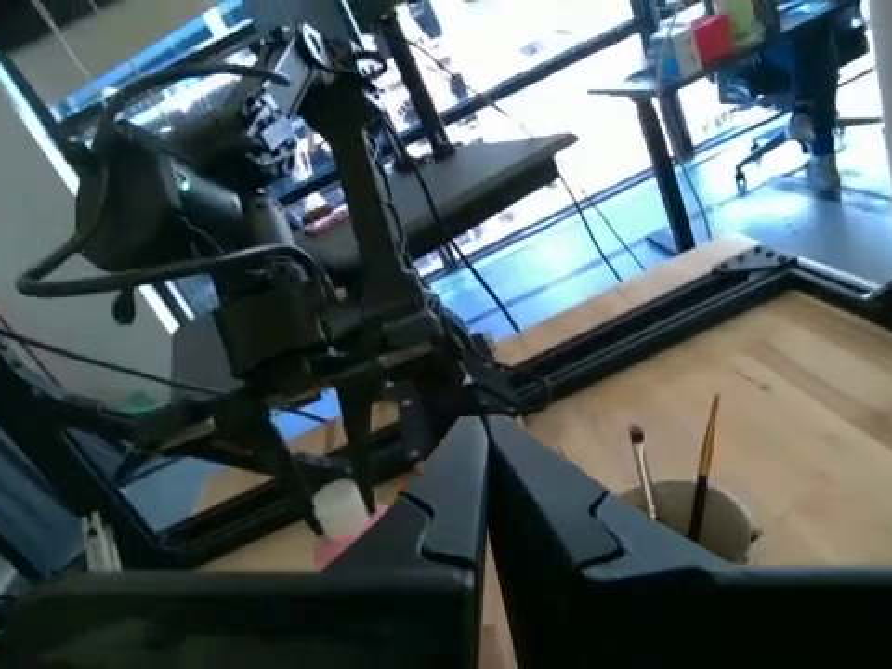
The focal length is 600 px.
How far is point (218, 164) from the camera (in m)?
0.350
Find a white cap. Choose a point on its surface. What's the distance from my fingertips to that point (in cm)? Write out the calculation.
Where the fingertips would meet: pixel (494, 437), depth ≈ 10.9 cm
White cap: pixel (339, 508), depth ≈ 33.2 cm
Forward = object depth − fingertip depth = 33.2 − 10.9 = 22.3 cm
Right of the fingertips ≈ -6.4 cm
Down from the fingertips ≈ 7.7 cm
Total distance = √(forward² + right² + down²) = √(22.3² + (-6.4)² + 7.7²) = 24.4 cm
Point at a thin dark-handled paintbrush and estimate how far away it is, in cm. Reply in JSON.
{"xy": [697, 519], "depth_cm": 30.3}
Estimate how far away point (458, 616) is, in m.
0.035
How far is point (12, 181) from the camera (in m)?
2.967
